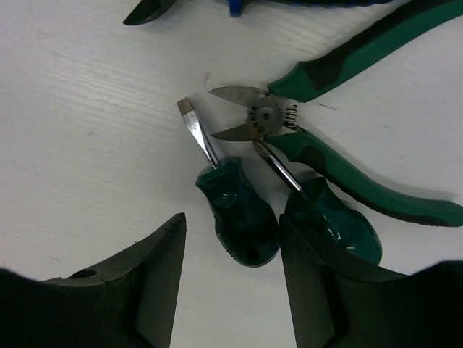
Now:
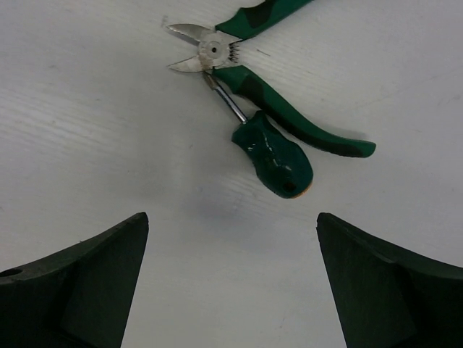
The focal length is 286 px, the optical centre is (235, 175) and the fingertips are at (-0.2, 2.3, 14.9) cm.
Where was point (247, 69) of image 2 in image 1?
[307, 135]
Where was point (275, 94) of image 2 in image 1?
[341, 163]
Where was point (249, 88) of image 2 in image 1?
[309, 156]
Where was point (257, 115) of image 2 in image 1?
[318, 190]
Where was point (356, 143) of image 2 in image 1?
[441, 215]
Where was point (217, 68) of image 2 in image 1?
[270, 136]
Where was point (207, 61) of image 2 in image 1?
[257, 130]
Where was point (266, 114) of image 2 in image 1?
[328, 180]
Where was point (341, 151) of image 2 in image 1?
[422, 221]
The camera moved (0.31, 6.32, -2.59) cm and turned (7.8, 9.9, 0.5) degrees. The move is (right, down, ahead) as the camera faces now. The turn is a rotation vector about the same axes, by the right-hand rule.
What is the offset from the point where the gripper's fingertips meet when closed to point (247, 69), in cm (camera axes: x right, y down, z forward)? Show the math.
In image 1: (307, 135)
Lens distortion: small
With the camera's turn undone = (307, 135) rotated by (-7.8, -9.9, -0.5) degrees = (255, 174)
Disparity in y = 174 − 69 = 105 px
Pixels from centre = 174 − 175 = -1 px
Depth = (focal length × move down − pixels from centre × move ahead) ÷ disparity = (286 × 6.32 − (-1) × (-2.59)) ÷ 105 = (1807.52 − 2.59) ÷ 105 = 1804.93 ÷ 105 = 17.2 cm
Right of the camera = (x − centre x) × depth ÷ focal length = (247 − 235) × 17.2 ÷ 286 = 0.7 cm
Down from the camera = (y − centre y) × depth ÷ focal length = (69 − 175) × 17.2 ÷ 286 = -6.4 cm
Offset = (right, down, depth) − fingertips = (0.7, -6.4, 17.2) − (-0.2, 2.3, 14.9) = (0.9, -8.7, 2.3) cm
Would closing now pinch that exact spot? no
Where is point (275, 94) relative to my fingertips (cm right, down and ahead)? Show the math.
In image 1: (341, 163)
Lens distortion: small
With the camera's turn undone = (341, 163) rotated by (-7.8, -9.9, -0.5) degrees = (288, 201)
Disparity in y = 201 − 94 = 107 px
Pixels from centre = 201 − 175 = 26 px
Depth = (focal length × move down − pixels from centre × move ahead) ÷ disparity = (286 × 6.32 − 26 × (-2.59)) ÷ 107 = (1807.52 − (-67.34)) ÷ 107 = 1874.86 ÷ 107 = 17.5 cm
Right of the camera = (x − centre x) × depth ÷ focal length = (275 − 235) × 17.5 ÷ 286 = 2.4 cm
Down from the camera = (y − centre y) × depth ÷ focal length = (94 − 175) × 17.5 ÷ 286 = -5.0 cm
Offset = (right, down, depth) − fingertips = (2.4, -5.0, 17.5) − (-0.2, 2.3, 14.9) = (2.6, -7.3, 2.6) cm
Would closing now pinch that exact spot? no
